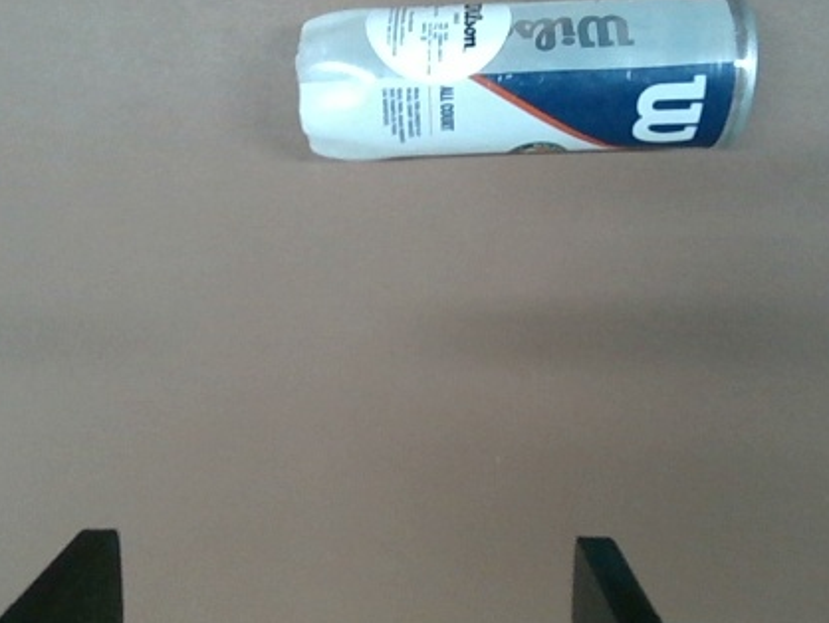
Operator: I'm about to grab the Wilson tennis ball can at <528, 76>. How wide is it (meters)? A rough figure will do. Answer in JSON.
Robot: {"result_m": 0.07}
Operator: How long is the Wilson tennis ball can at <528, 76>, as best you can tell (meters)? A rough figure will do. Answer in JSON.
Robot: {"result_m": 0.21}
